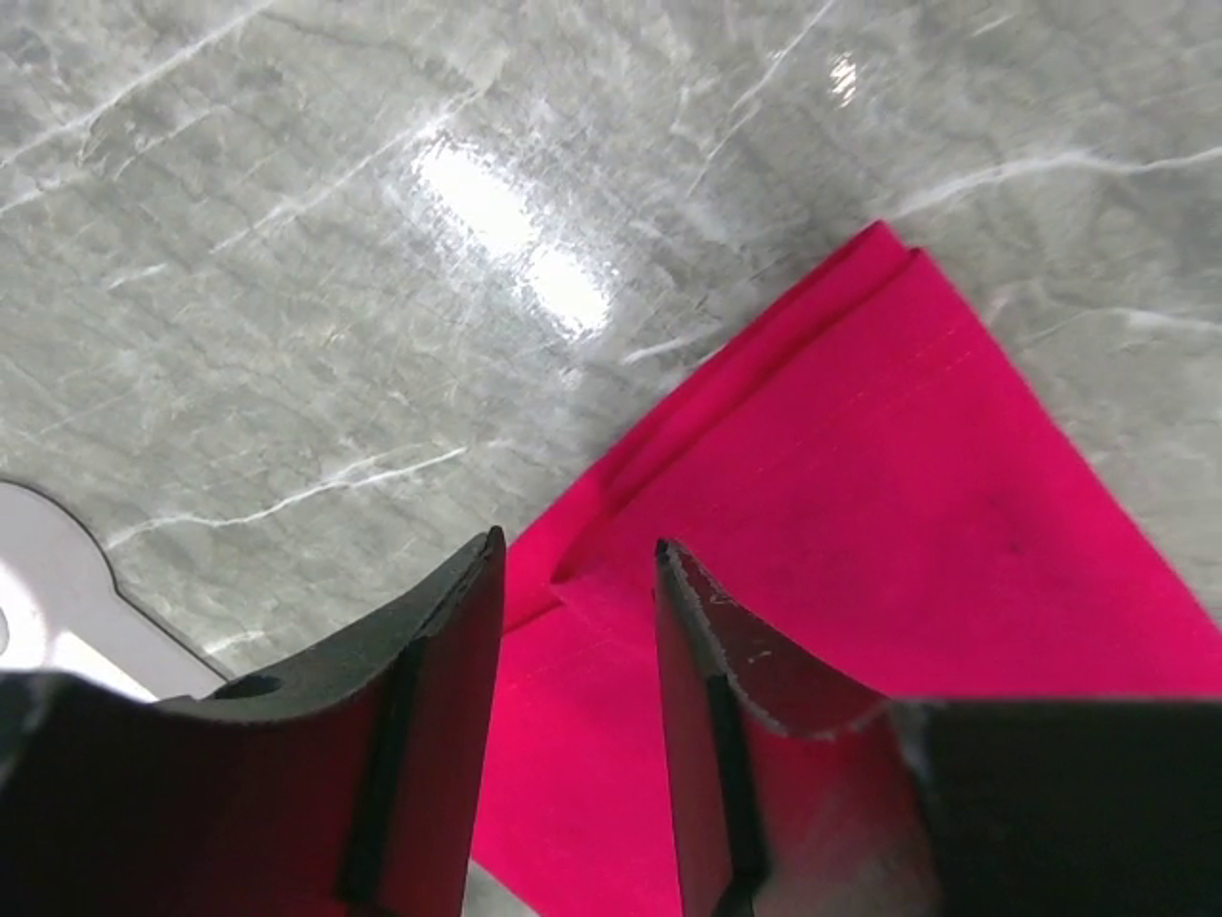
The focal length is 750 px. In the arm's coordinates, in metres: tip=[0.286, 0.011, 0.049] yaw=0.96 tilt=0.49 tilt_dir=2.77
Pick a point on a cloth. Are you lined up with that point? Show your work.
Cloth: pixel (863, 469)
Going straight down, the gripper lands at: (605, 474)
Offset right in the picture ≈ 0.060 m
Offset up in the picture ≈ 0.007 m
Picture right, in the arm's axes = (cos(yaw), sin(yaw)) = (cos(0.96), sin(0.96)) = (0.574, 0.819)
Picture up, in the arm's axes = (-sin(yaw), cos(yaw)) = (-0.819, 0.574)
Move = offset right * picture right + offset up * picture up = 0.060 * (0.574, 0.819) + 0.007 * (-0.819, 0.574) = (0.029, 0.053) m
Goal = tip + move = (0.286, 0.011) + (0.029, 0.053) = (0.315, 0.064) m
Distance to move = sqrt(0.029^2 + 0.053^2) = 0.060 m
Lined up (within 0.02 m)? 0.060 >= 0.02, so no
